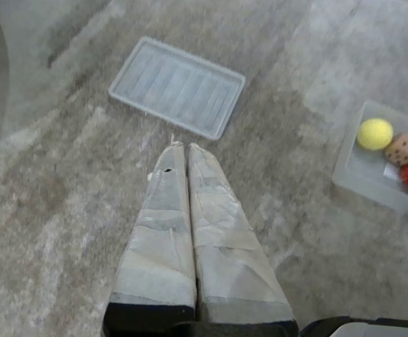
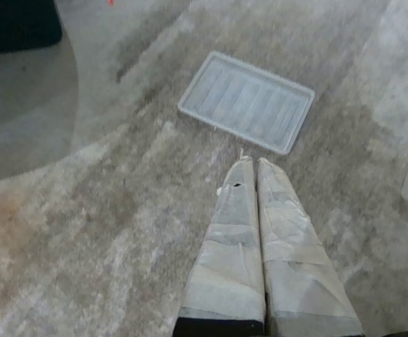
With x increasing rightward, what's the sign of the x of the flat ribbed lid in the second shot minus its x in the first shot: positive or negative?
Positive
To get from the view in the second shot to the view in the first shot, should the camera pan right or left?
Right
